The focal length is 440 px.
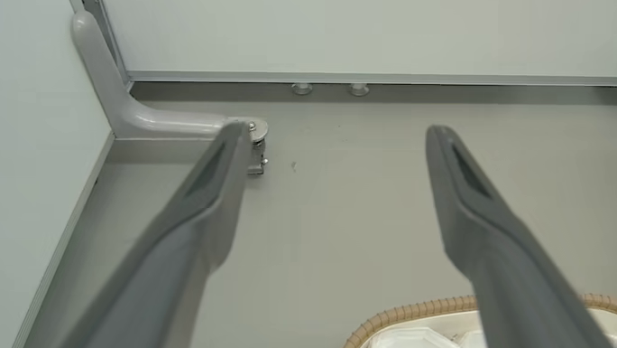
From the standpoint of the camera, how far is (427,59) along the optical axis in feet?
2.200

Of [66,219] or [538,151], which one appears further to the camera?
[538,151]

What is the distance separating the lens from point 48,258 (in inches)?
18.45

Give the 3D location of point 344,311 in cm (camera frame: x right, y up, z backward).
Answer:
(4.3, -15.7, -53.5)

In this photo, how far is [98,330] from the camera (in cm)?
6.3

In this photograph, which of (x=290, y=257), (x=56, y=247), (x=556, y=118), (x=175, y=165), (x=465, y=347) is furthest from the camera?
(x=556, y=118)

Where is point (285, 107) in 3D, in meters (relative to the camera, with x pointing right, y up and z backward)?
(-0.038, 0.118, -0.758)

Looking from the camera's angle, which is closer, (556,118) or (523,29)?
(523,29)

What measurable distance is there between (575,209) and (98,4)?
2.402ft

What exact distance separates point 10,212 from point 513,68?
69.5 centimetres

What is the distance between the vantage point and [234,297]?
1.787ft

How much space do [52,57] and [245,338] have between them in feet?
1.194

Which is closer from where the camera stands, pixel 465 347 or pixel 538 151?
pixel 465 347

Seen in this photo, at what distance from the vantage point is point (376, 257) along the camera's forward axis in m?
0.578

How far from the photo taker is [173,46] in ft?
2.120

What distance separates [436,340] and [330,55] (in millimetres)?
428

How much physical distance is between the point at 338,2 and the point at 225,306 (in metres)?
0.420

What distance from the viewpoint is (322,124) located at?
733mm

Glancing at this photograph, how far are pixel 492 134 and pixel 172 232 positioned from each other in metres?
0.730

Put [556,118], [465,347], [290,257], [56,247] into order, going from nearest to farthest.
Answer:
[465,347] < [56,247] < [290,257] < [556,118]

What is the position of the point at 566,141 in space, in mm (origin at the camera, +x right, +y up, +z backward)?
(432, 54, -714)

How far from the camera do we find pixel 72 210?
0.509 m

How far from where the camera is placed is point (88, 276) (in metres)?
0.560
